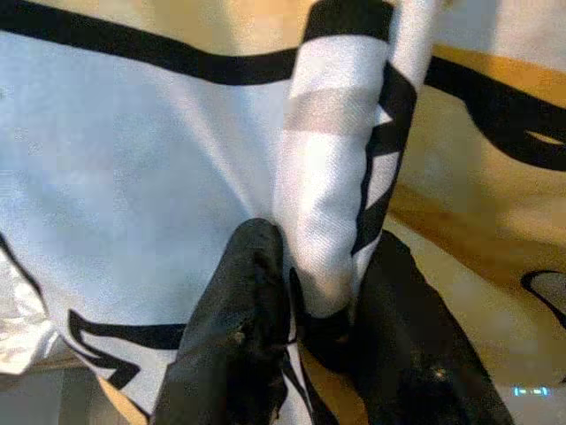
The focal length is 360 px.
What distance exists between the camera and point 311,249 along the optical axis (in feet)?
0.218

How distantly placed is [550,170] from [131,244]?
0.105 meters

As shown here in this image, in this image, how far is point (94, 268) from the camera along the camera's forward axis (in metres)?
0.091

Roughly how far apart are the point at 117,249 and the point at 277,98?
0.179 feet

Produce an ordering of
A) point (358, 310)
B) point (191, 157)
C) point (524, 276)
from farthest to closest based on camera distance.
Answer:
point (524, 276), point (191, 157), point (358, 310)

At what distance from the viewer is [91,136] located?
81 millimetres

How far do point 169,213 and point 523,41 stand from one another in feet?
0.291

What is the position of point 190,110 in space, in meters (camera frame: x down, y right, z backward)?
(-0.024, -0.021, -0.084)

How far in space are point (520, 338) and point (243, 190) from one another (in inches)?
4.19

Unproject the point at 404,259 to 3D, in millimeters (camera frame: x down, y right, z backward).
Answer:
(10, 24, -70)

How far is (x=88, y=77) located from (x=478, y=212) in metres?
0.102

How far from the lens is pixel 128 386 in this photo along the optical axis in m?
0.112

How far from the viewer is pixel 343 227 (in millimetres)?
66

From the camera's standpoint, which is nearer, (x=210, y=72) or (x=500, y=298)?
(x=210, y=72)

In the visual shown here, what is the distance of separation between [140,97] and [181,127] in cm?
1.1

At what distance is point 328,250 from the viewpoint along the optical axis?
2.58 inches

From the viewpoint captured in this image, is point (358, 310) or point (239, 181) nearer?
point (358, 310)

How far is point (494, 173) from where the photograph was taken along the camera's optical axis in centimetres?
9.0

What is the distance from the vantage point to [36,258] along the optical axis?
3.39 inches

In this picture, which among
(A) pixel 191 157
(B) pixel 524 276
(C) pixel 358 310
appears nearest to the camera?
(C) pixel 358 310

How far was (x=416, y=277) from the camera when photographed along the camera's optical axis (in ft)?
0.219

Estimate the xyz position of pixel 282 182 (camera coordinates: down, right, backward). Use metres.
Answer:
(-0.006, 0.000, -0.075)

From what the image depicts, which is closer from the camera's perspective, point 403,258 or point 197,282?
point 403,258
